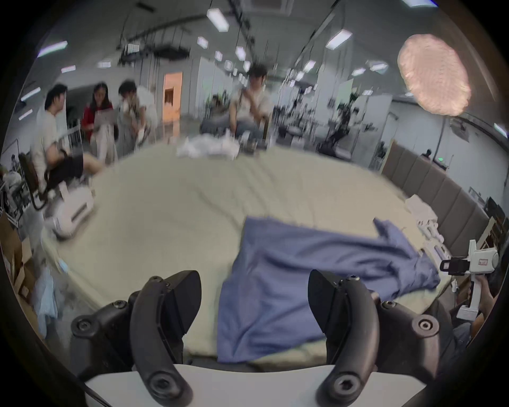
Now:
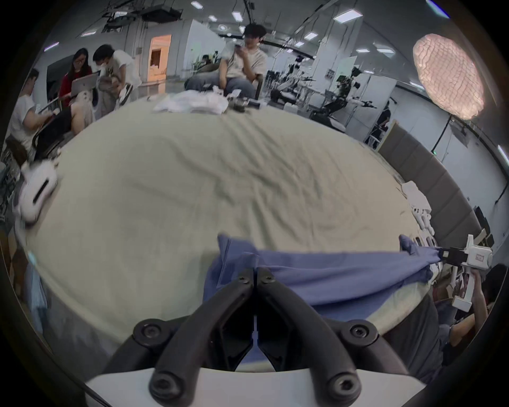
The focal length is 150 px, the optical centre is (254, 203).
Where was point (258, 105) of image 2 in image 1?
[265, 147]
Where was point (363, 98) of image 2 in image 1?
[364, 121]
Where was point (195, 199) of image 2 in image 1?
[217, 232]
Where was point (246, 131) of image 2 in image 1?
[256, 174]
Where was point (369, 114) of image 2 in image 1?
[371, 137]
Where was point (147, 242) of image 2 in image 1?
[179, 261]
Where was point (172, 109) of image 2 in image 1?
[192, 154]
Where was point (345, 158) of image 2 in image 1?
[347, 187]
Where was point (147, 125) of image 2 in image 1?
[170, 168]
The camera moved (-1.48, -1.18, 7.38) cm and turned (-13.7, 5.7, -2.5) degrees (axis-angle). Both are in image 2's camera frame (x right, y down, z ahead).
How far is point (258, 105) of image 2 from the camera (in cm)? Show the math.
Match in image 1: (265, 147)
Lens distortion: too large to triangulate
Estimated depth ≈ 74.7 cm
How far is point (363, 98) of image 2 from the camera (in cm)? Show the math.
Match in image 1: (364, 121)
Lens distortion: too large to triangulate
Estimated depth ≈ 216.8 cm
